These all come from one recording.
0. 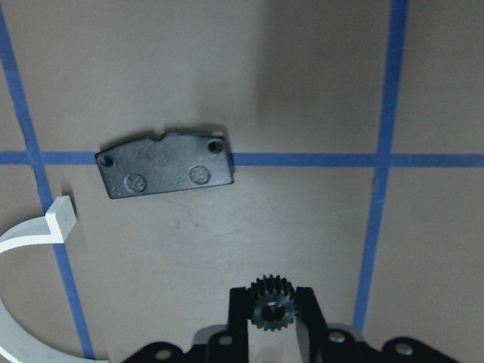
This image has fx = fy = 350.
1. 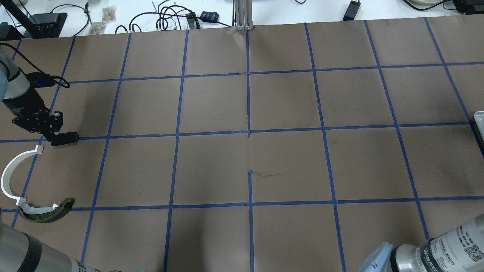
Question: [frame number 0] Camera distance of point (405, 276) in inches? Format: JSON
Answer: {"result_in": 11.1}

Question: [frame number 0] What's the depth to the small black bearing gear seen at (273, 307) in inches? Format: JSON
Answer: {"result_in": 5.7}

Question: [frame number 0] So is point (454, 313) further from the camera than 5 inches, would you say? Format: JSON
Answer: {"result": true}

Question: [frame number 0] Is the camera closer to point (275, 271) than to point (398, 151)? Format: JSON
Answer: {"result": false}

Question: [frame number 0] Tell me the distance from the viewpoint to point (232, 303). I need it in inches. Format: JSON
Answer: {"result_in": 5.5}

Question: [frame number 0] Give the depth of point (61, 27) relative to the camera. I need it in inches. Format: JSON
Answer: {"result_in": 8.3}

